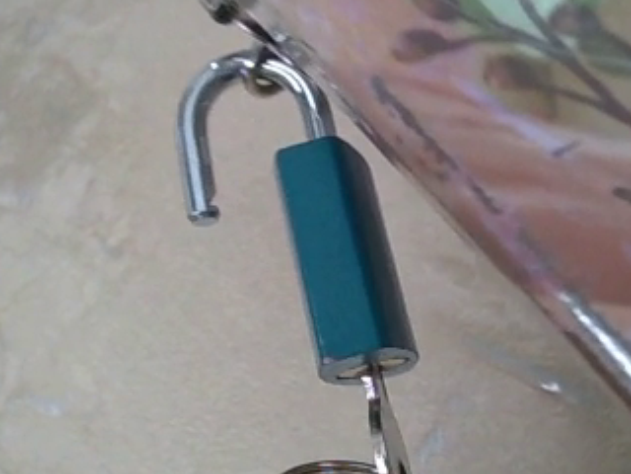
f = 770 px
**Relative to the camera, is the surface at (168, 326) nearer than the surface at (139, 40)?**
yes

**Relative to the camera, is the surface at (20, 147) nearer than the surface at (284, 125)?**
no

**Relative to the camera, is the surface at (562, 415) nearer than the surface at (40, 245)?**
yes

